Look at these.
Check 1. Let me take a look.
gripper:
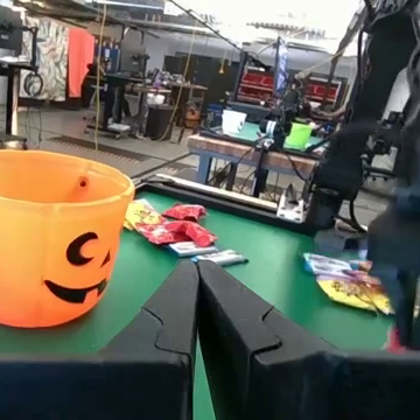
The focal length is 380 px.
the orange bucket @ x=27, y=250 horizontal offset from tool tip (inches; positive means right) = -5
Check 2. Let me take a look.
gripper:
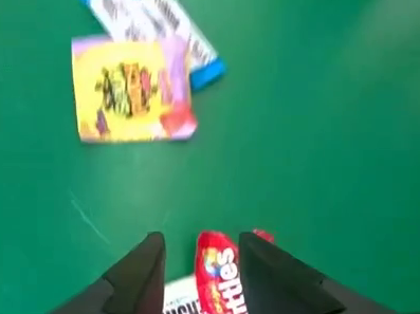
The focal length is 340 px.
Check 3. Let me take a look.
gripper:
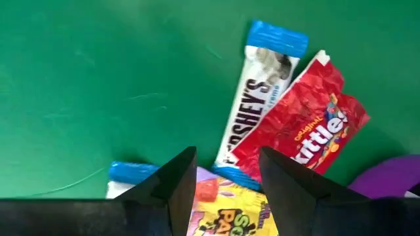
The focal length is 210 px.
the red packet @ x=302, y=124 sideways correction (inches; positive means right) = +2
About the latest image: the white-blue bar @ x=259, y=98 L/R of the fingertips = right
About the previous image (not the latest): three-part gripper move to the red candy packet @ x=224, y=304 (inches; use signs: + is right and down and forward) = (+1, +3, +3)
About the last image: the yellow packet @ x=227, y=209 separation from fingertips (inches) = 2
